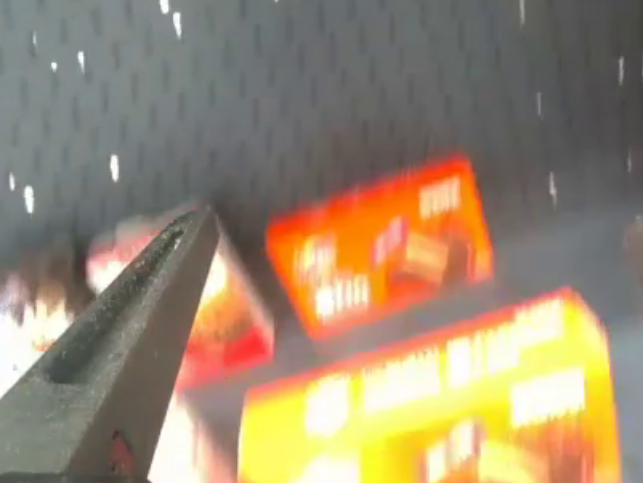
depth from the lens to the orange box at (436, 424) Depth: 23.3 cm.
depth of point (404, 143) Depth: 44.0 cm.
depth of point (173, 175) Depth: 43.9 cm.
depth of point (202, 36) Depth: 39.1 cm.
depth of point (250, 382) Depth: 43.9 cm.
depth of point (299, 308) Depth: 45.4 cm.
